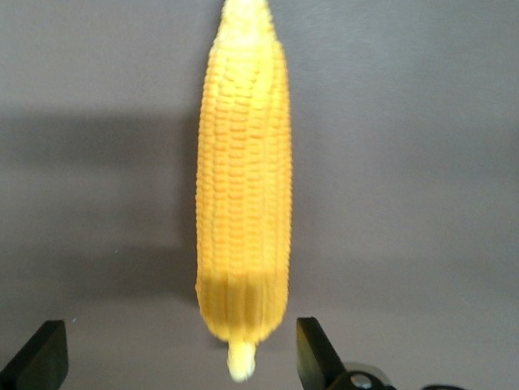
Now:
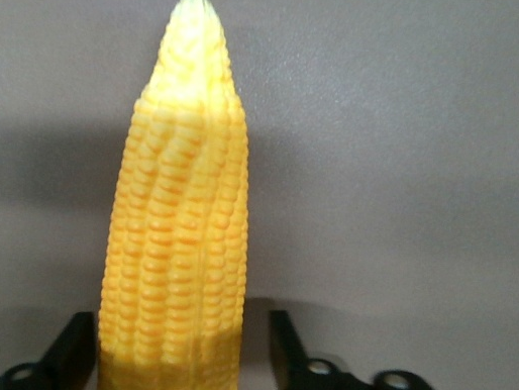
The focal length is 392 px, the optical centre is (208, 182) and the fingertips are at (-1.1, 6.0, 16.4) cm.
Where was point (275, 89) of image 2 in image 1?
[300, 35]
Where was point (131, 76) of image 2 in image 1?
[197, 38]
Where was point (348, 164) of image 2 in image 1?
[356, 84]
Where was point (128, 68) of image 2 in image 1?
[194, 31]
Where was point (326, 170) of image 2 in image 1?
[341, 91]
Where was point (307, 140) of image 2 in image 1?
[325, 70]
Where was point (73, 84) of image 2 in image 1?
[155, 46]
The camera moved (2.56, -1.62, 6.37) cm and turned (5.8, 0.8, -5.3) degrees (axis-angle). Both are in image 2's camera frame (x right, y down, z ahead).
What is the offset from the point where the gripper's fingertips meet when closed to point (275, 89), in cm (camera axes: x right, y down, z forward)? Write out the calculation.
Same point in image 1: (300, 35)
Lens distortion: small
Without the rotation = (300, 35) rotated by (-5.8, -0.8, 5.3) degrees = (302, 88)
Shift in x = 302 - 275 = 27 px
Pixels from centre = 302 - 208 = 94 px
Depth = (focal length × move right - pixels from centre × move ahead) / shift = (392 × 2.56 - 94 × 6.37) / 27 = (1003.52 - 598.78) / 27 = 404.74 / 27 = 15.0 cm
Right of the camera = (x - centre x) × depth / focal length = (275 - 208) × 15.0 / 392 = 2.6 cm
Down from the camera = (y - centre y) × depth / focal length = (89 - 182) × 15.0 / 392 = -3.6 cm
Offset = (right, down, depth) - fingertips = (2.6, -3.6, 15.0) - (-1.1, 6.0, 16.4) = (3.7, -9.6, -1.4) cm
Would the fingertips close on that exact spot? no
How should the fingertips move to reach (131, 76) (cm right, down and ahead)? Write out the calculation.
Same point in image 1: (197, 38)
Lens distortion: small
Without the rotation = (197, 38) rotated by (-5.8, -0.8, 5.3) degrees = (203, 81)
Shift in x = 203 - 131 = 72 px
Pixels from centre = 203 - 208 = -5 px
Depth = (focal length × move right - pixels from centre × move ahead) / shift = (392 × 2.56 - (-5) × 6.37) / 72 = (1003.52 - (-31.85)) / 72 = 1035.37 / 72 = 14.4 cm
Right of the camera = (x - centre x) × depth / focal length = (131 - 208) × 14.4 / 392 = -2.8 cm
Down from the camera = (y - centre y) × depth / focal length = (76 - 182) × 14.4 / 392 = -3.9 cm
Offset = (right, down, depth) - fingertips = (-2.8, -3.9, 14.4) - (-1.1, 6.0, 16.4) = (-1.7, -9.9, -2.0) cm
Would the fingertips close on that exact spot? no
